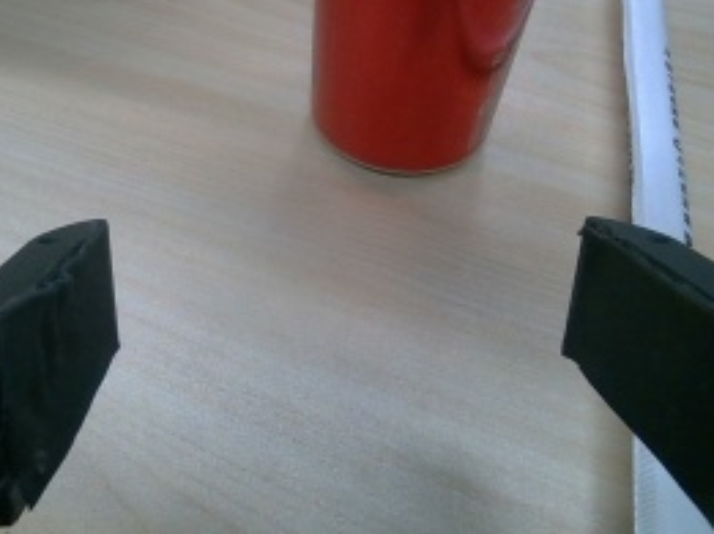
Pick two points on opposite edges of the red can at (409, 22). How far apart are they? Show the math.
Physical span ≈ 5.3 cm
Opposite edges: (314, 20), (522, 25)
Apparent span = √((522 − 314)² + (25 − 20)²) = 208 px
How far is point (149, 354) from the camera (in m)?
0.14
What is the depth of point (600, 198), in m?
0.17
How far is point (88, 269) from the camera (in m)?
0.09
